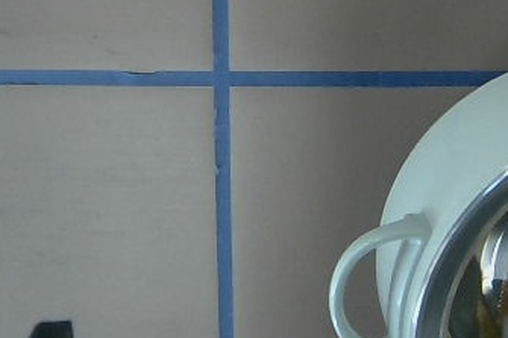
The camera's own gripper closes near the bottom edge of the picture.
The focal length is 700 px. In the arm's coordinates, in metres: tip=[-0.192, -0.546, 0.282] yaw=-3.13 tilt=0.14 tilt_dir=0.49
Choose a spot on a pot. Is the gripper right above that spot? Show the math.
Pot: pixel (455, 238)
Where the gripper would land: (303, 98)
Offset right in the picture ≈ 0.068 m
Offset up in the picture ≈ -0.034 m
Picture right, in the arm's axes = (cos(yaw), sin(yaw)) = (cos(-3.13), sin(-3.13)) = (-1.000, -0.012)
Picture up, in the arm's axes = (-sin(yaw), cos(yaw)) = (0.012, -1.000)
Move = offset right * picture right + offset up * picture up = 0.068 * (-1.000, -0.012) + (-0.034) * (0.012, -1.000) = (-0.068, 0.033) m
New position = tip + move = (-0.192, -0.546) + (-0.068, 0.033) = (-0.260, -0.513) m
Distance to move = sqrt((-0.068)^2 + 0.033^2) = 0.076 m
Lined up (within 0.02 m)? 0.076 >= 0.02, so no
